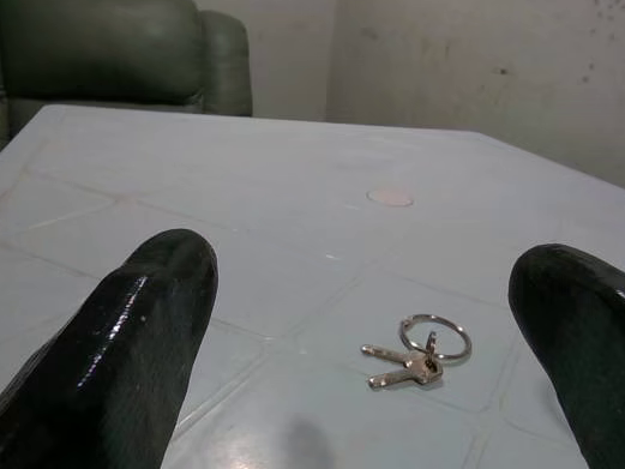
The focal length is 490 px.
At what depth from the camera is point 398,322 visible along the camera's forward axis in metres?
0.306

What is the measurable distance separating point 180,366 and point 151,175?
0.458 meters

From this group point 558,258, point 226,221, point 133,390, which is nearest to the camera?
point 133,390

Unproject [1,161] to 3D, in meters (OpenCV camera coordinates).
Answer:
(-0.320, -0.076, 0.505)

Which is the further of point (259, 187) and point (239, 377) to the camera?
point (259, 187)

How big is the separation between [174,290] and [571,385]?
68 mm

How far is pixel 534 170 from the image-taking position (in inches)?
29.80

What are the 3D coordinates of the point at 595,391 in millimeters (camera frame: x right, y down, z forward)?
(44, 25, 75)

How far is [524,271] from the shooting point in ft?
0.312

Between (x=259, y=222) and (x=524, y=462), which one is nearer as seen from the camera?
(x=524, y=462)

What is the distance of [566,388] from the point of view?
0.083 m

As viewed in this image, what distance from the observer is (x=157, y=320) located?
0.238 feet

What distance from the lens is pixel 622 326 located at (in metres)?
0.069

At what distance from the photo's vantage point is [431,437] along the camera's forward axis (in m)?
0.224

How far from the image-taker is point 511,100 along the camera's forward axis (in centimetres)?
101.5

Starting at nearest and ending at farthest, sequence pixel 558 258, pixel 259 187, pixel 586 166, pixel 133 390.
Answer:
1. pixel 133 390
2. pixel 558 258
3. pixel 259 187
4. pixel 586 166

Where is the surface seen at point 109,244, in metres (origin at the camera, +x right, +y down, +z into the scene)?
(-0.149, 0.006, 0.363)

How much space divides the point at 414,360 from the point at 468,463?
0.218 feet

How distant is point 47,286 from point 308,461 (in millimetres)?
199

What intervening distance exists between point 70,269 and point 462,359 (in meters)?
0.256

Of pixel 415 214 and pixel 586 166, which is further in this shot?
pixel 586 166

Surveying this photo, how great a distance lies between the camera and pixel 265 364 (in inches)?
10.16

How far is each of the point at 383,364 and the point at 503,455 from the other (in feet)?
0.243
